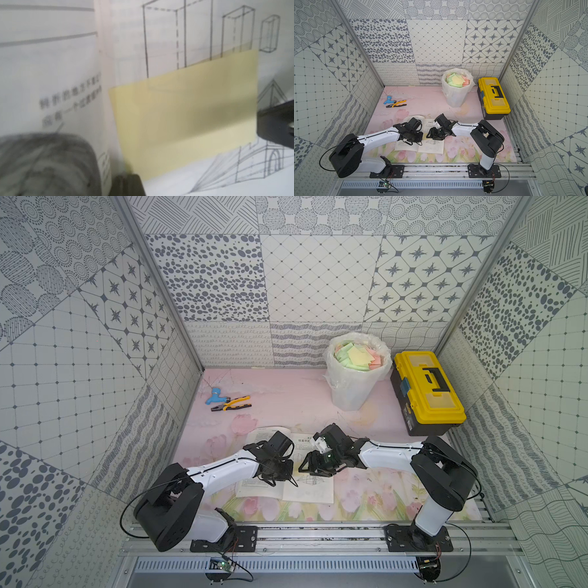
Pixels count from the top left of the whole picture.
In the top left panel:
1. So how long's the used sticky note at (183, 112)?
0.080m
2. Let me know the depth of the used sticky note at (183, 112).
0.098m
